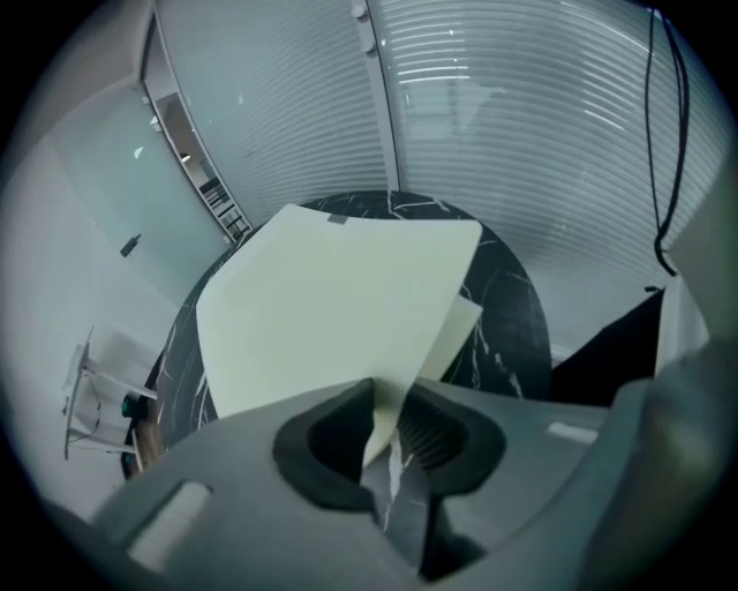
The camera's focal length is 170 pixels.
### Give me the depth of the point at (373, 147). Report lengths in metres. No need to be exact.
About 0.40 m.

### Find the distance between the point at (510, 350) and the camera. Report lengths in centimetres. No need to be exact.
About 17 cm.

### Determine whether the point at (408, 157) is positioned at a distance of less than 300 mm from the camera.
No.

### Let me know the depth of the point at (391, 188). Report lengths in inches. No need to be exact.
About 19 in.

